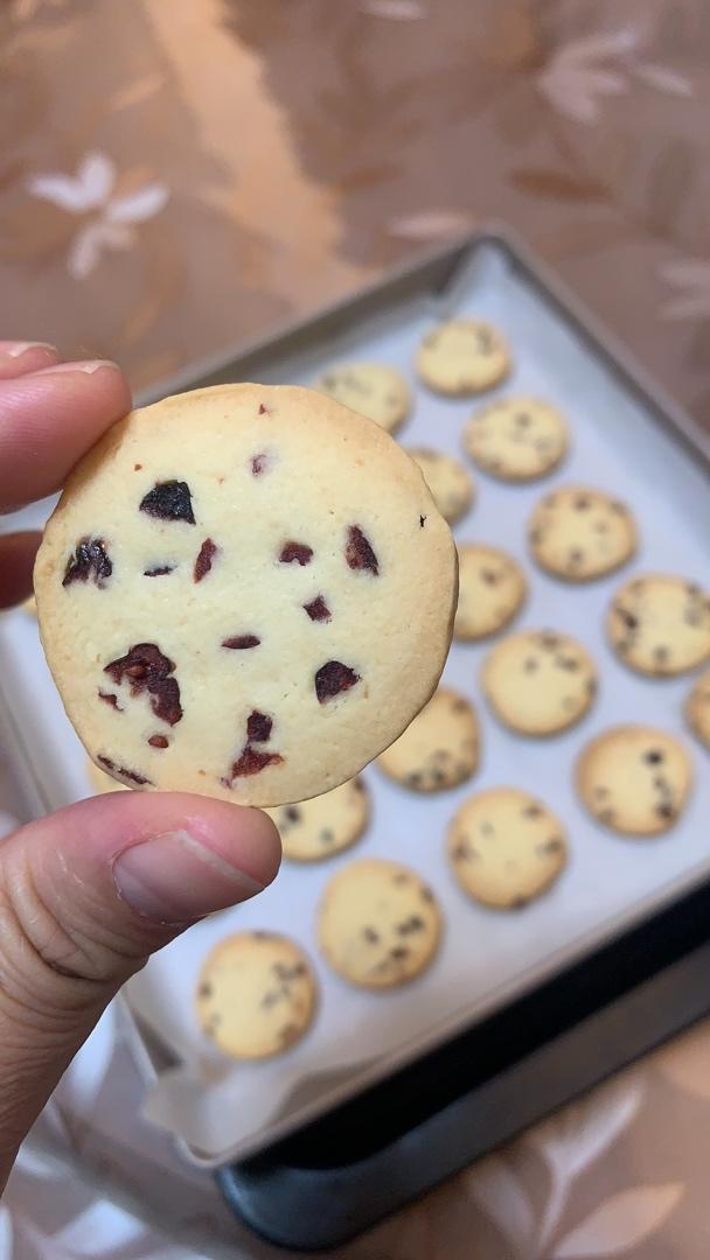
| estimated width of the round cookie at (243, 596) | 4.6 cm |
